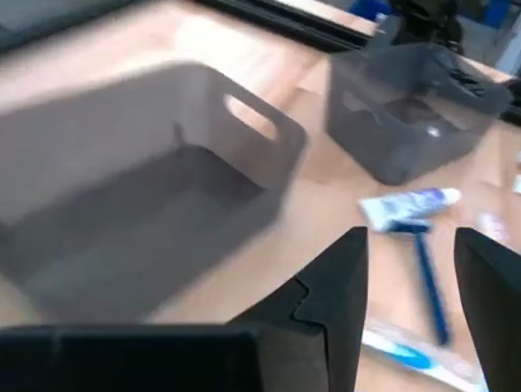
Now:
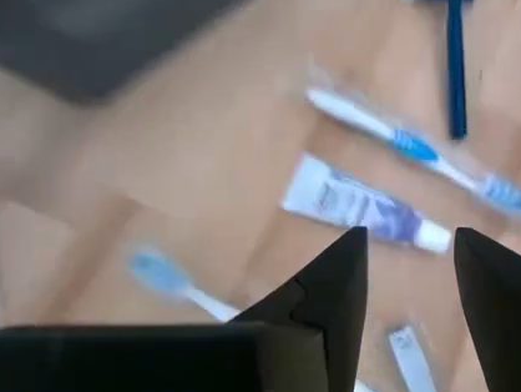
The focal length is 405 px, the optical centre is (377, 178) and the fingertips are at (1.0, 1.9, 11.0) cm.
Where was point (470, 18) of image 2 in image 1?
[432, 242]
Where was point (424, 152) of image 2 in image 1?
[420, 361]
